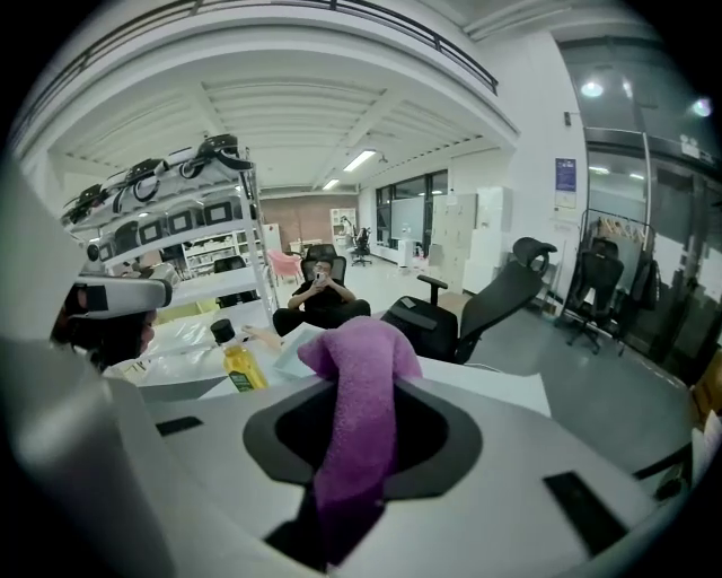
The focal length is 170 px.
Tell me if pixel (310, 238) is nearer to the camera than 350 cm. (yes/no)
no

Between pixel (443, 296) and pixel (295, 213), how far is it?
around 4991 mm

